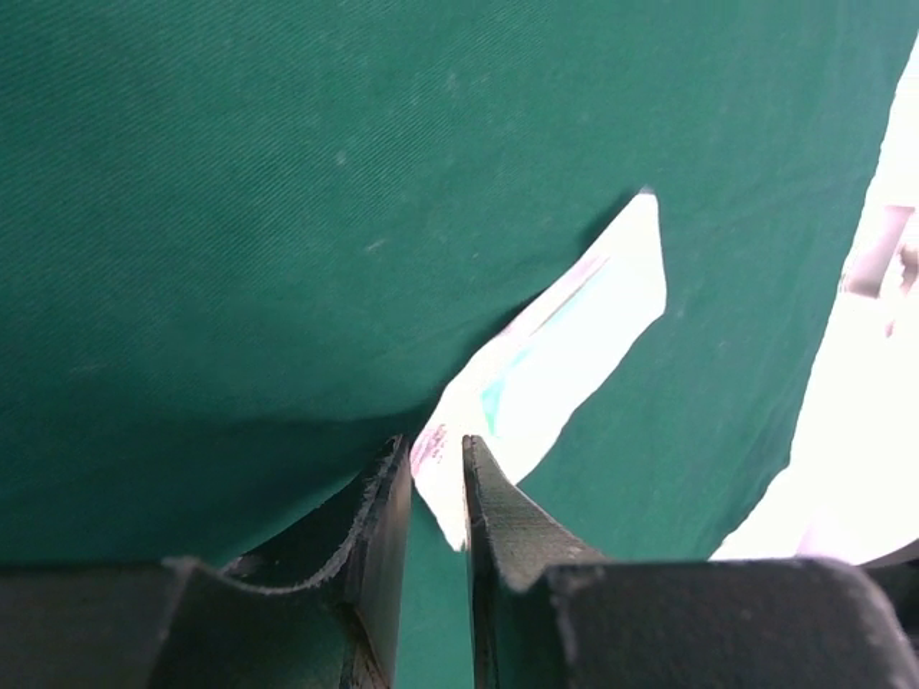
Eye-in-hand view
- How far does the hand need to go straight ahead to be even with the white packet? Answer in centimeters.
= 2.5
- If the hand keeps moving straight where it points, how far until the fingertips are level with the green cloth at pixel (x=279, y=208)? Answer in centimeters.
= 1.4
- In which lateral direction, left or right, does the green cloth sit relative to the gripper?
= left
